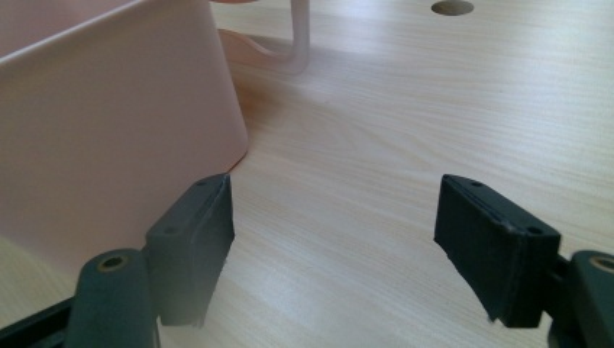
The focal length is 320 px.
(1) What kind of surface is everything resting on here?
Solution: A light wood-grain surface
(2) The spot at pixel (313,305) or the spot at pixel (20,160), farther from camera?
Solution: spot at pixel (313,305)
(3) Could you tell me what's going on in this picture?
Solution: Two dark gripper fingers are held apart over a pale wood-grain surface, with nothing between them. A pale pink open container stands on the left, and a pinkish loop like a handle shows behind it. There is also a round hole in the surface near the top.
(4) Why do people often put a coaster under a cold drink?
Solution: It catches the moisture that drips off the glass, so the furniture doesn't get marked.
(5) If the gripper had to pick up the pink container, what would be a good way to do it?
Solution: Put one finger inside and one outside the rim, then squeeze gently and lift it level.
